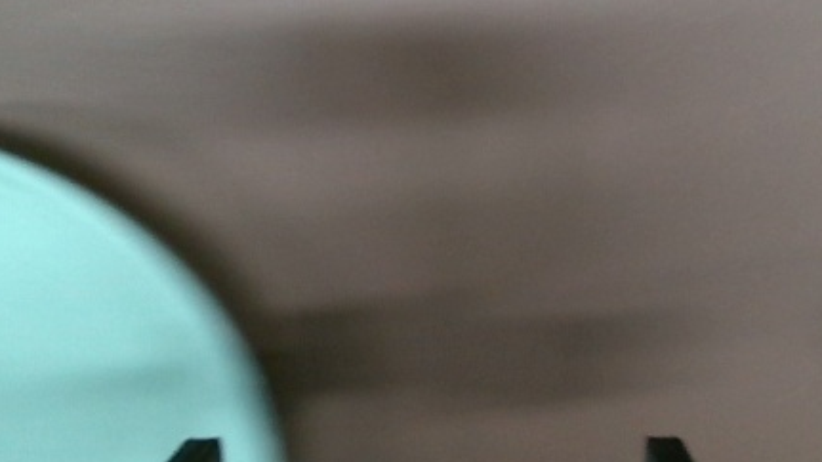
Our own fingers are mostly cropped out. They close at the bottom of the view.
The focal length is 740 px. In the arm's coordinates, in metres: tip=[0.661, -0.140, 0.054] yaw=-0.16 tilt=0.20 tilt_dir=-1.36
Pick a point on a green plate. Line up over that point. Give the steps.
Green plate: pixel (39, 419)
Going straight down, the gripper lands at: (433, 327)
Offset right in the image ≈ -0.116 m
Offset up in the image ≈ -0.019 m
Image right, in the arm's axes = (cos(yaw), sin(yaw)) = (cos(-0.16), sin(-0.16)) = (0.987, -0.159)
Image up, in the arm's axes = (-sin(yaw), cos(yaw)) = (0.159, 0.987)
Move = offset right · image right + offset up · image up = -0.116 · (0.987, -0.159) + (-0.019) · (0.159, 0.987) = (-0.118, 0.000) m
Target = tip + move = (0.661, -0.140) + (-0.118, 0.000) = (0.543, -0.140) m
Length of the move = √((-0.118)² + 0.000²) = 0.118 m
Lined up already (within 0.02 m)? 0.118 ≥ 0.02, so no
